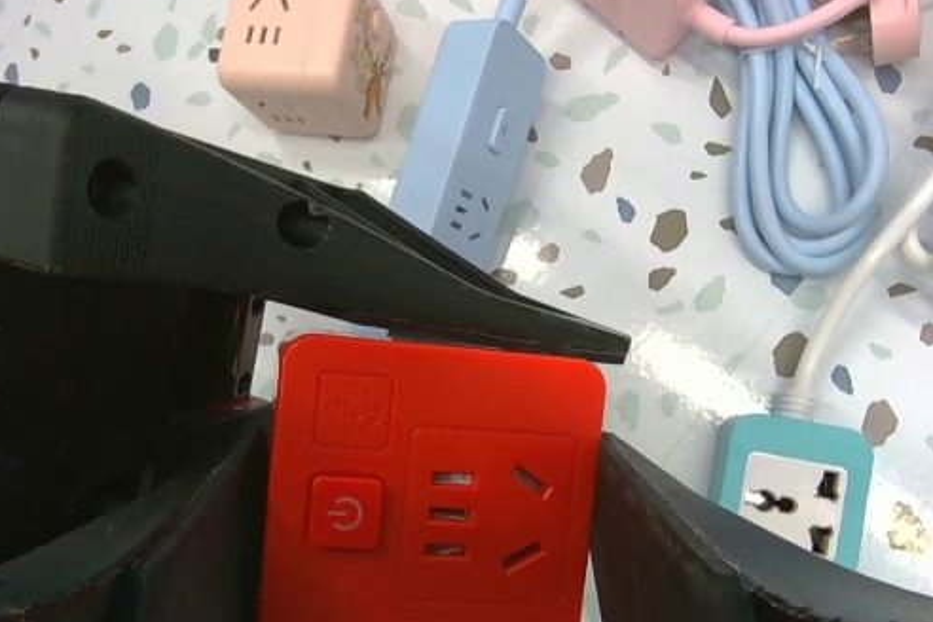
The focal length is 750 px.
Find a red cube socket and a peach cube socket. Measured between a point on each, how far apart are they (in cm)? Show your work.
Red cube socket: at (433, 511), depth ≈ 12.7 cm
Peach cube socket: at (306, 50), depth ≈ 30.2 cm
Gap in the image plane ≈ 16.0 cm
Depth gap = 30.2 − 12.7 = 17.5 cm
Straight-line distance = √(gap in the image plane² + depth gap²) = √(16.0² + 17.5²) = 23.7 cm
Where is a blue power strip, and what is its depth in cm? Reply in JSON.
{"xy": [471, 141], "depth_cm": 28.5}
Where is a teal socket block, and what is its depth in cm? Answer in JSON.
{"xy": [793, 492], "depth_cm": 26.4}
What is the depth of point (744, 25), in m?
0.294
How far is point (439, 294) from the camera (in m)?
0.134
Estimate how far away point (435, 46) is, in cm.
35.2
